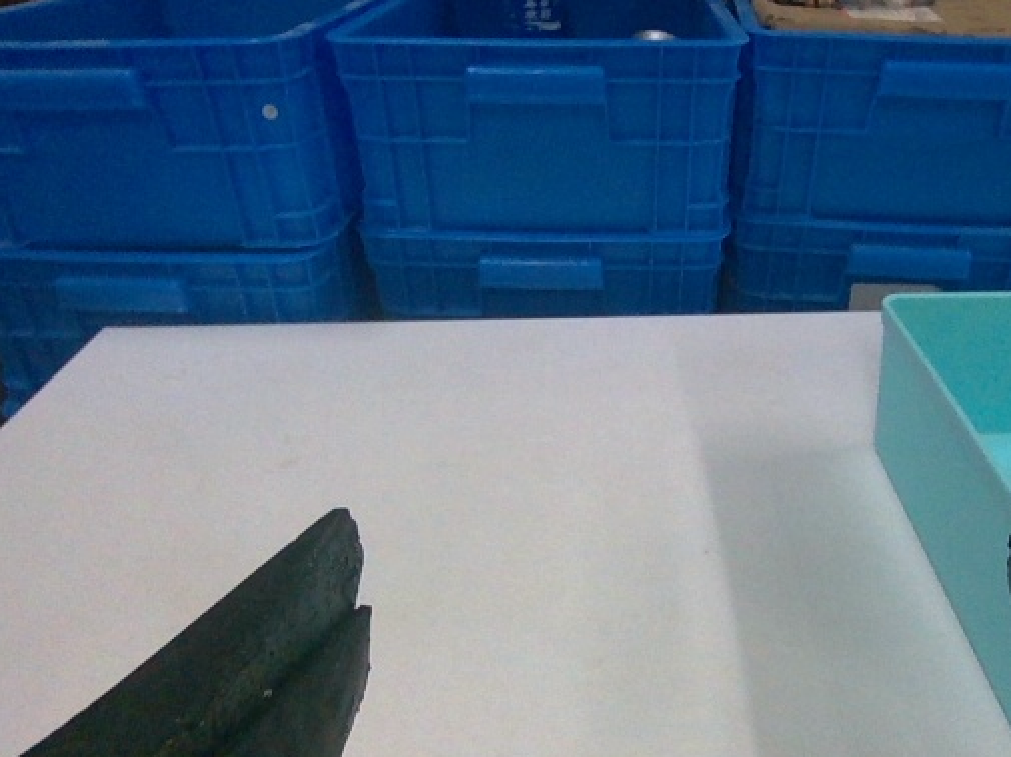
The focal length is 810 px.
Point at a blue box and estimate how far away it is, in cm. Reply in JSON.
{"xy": [589, 129], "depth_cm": 62.7}
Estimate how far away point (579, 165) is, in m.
0.65
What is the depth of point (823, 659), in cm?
37.5
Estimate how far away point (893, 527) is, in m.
0.45
